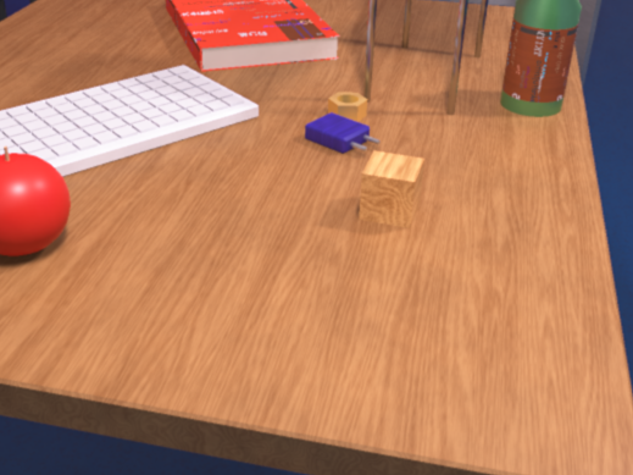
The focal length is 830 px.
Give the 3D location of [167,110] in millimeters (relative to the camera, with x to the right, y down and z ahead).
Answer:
(-136, -116, 754)

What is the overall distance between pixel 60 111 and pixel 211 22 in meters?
0.260

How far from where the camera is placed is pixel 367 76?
0.810 meters

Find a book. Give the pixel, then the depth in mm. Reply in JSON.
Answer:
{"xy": [249, 26], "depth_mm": 932}

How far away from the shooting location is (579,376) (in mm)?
492

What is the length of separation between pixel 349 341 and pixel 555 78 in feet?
1.323

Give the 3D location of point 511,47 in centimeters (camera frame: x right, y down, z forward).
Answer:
(18.6, -18.1, 79.3)

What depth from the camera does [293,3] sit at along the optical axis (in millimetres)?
1010

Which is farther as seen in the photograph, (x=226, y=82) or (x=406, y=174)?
(x=226, y=82)

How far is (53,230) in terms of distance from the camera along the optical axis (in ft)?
1.843

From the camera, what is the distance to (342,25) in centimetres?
102.6

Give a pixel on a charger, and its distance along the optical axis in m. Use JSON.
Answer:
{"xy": [338, 133], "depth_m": 0.726}

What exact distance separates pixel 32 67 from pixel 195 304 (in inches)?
18.39

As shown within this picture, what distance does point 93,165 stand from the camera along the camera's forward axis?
0.689m

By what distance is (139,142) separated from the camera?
0.710 metres

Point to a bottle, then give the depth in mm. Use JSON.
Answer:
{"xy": [542, 40], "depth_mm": 766}

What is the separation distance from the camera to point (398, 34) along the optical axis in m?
1.000
